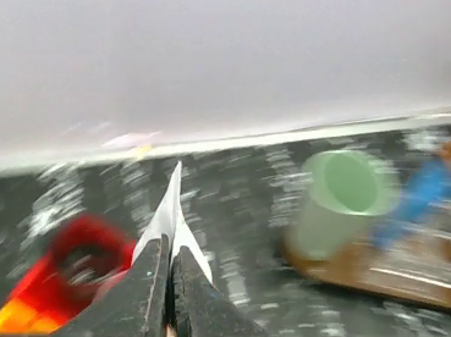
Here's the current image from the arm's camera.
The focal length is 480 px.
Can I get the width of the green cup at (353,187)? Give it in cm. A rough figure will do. 8 centimeters
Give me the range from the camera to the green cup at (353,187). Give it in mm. 540 millimeters
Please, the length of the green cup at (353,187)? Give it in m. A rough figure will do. 0.12 meters
